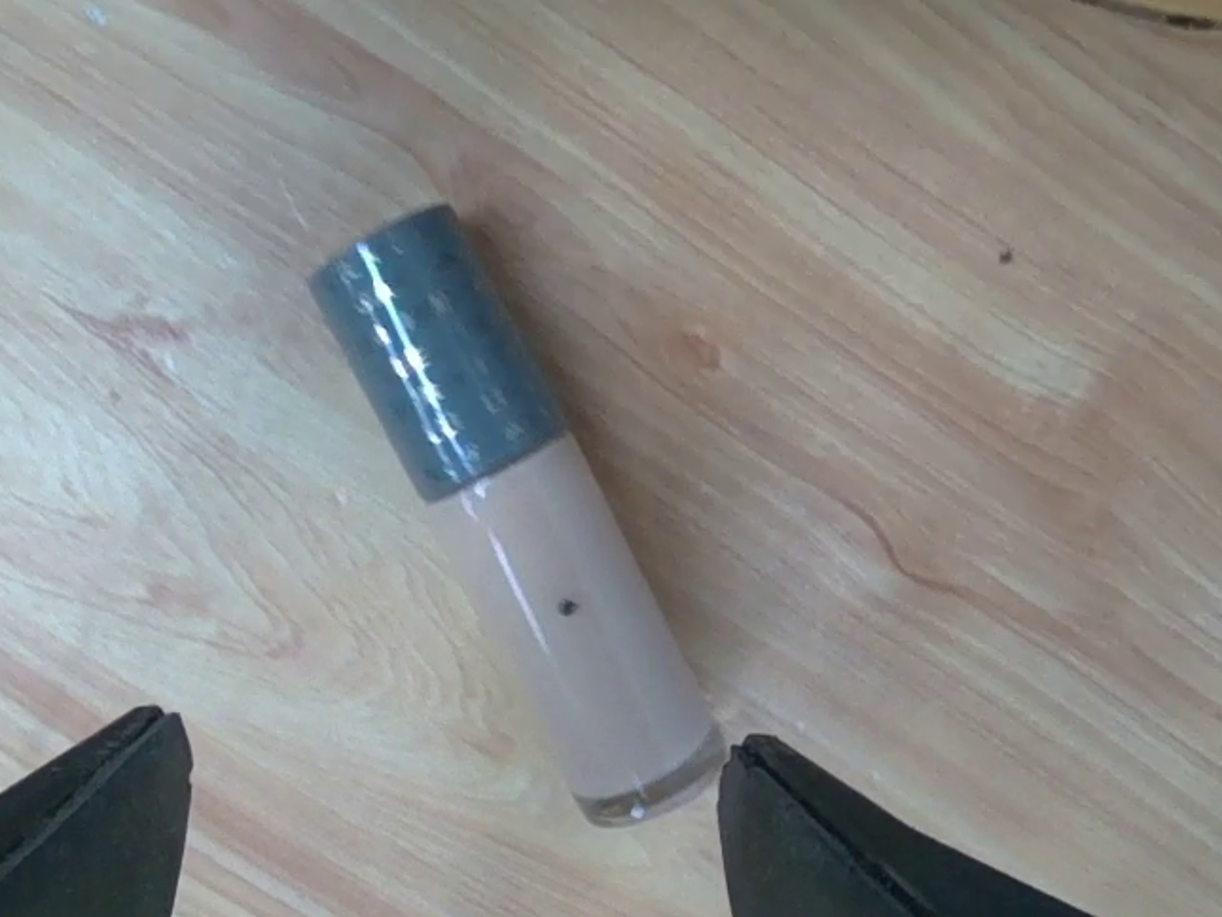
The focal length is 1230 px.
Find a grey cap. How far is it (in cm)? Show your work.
Position in the image: (440, 355)
Endpoints: (372, 233), (498, 468)
Apparent size = √((498 - 372)² + (468 - 233)²) = 267 px
True size ≈ 4.6 cm
Depth = focal length × true size / apparent size = 1230 × 4.6 / 267 = 21.2 cm
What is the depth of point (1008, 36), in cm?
22.2
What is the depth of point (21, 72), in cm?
23.5
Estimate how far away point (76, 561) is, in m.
0.254
